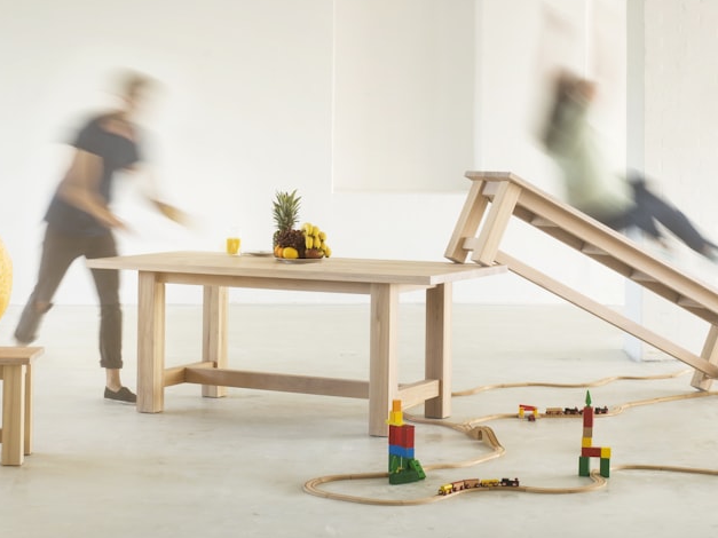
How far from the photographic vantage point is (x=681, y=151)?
25.1 feet

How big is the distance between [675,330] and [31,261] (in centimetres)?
576

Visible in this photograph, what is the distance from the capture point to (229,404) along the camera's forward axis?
5673 mm

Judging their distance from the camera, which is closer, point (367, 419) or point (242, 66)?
point (367, 419)

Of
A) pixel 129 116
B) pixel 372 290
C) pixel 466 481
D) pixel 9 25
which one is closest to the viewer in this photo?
pixel 466 481

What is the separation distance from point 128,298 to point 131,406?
574cm

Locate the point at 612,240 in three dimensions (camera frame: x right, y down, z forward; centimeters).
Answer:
(122, -14, 606)

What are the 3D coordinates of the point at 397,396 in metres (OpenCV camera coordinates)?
(0.15, 0.51, 4.99)

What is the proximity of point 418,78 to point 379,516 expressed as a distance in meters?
7.95

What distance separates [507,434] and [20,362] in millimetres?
1982

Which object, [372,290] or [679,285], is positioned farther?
[679,285]

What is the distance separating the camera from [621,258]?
610cm

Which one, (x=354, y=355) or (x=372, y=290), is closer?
(x=372, y=290)

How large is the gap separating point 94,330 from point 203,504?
510cm

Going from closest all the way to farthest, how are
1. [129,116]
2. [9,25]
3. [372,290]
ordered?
[372,290] → [129,116] → [9,25]

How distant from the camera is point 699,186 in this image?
302 inches

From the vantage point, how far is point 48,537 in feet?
11.0

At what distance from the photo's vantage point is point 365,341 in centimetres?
829

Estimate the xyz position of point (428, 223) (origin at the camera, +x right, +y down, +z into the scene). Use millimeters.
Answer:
(613, -398, 10955)

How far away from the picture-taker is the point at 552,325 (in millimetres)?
9372

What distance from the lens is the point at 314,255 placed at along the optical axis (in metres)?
5.48

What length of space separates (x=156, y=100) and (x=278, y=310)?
2.21 metres

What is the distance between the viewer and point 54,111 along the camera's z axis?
10.8m
